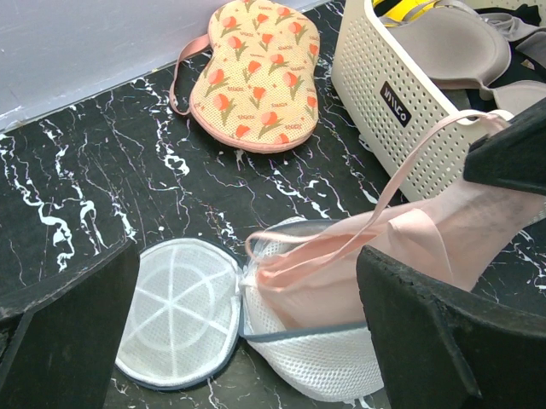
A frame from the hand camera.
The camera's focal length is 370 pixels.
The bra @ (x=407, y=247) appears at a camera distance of 191 mm.
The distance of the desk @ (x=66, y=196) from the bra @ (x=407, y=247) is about 429 mm.
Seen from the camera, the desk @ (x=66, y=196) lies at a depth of 458 mm.
